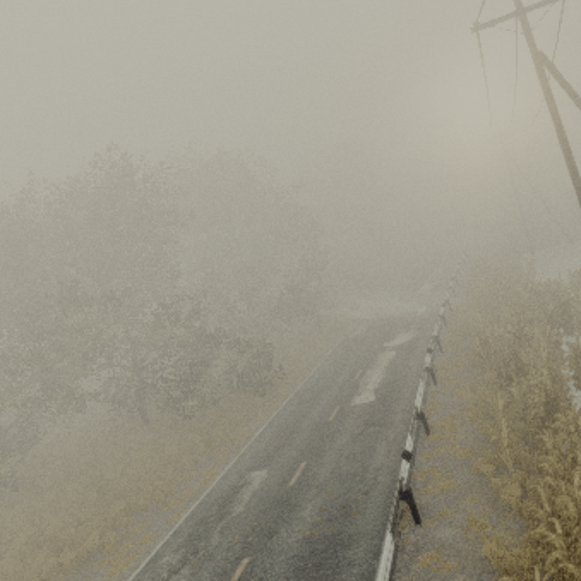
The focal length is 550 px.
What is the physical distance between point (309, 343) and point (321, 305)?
38.4ft

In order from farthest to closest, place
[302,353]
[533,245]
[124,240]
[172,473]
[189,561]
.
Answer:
1. [533,245]
2. [302,353]
3. [124,240]
4. [172,473]
5. [189,561]

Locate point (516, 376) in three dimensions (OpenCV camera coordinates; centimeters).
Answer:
(767, 277, 1885)

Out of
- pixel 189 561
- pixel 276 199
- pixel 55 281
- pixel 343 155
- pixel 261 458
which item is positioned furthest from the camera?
pixel 343 155

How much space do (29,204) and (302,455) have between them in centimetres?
2027

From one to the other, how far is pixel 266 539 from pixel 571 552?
8.28m

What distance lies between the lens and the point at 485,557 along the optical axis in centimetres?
1223

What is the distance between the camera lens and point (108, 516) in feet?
68.0

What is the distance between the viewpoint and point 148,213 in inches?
1137

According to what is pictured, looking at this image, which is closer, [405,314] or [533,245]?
[405,314]

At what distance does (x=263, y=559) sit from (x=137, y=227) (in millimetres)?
19585

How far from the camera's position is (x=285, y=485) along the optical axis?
18511 millimetres

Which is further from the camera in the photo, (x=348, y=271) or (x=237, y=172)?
(x=348, y=271)

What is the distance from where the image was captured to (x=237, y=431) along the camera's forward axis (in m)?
27.3

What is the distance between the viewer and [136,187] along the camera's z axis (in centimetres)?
2918

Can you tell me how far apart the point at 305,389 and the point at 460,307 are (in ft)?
46.4

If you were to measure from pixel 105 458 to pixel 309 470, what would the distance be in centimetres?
1394

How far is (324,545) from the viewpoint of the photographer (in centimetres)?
1442

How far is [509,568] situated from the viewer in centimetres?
1139

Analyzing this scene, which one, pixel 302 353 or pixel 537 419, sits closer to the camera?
pixel 537 419
